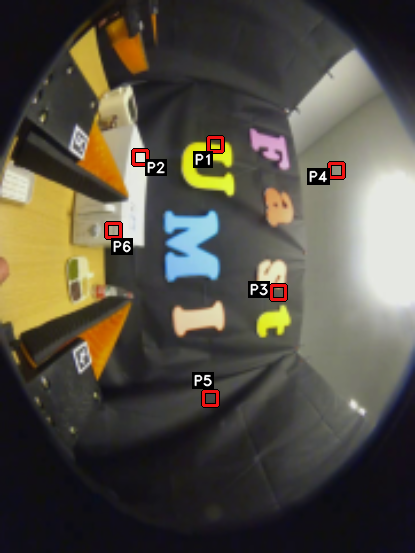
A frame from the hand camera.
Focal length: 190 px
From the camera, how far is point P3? around 108.3 cm
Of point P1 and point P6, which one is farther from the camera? point P1
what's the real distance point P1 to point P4 around 203.2 cm
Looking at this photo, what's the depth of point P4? around 151.8 cm
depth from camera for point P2 around 58.1 cm
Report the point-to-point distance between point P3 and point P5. around 76.0 cm
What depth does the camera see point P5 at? around 81.3 cm
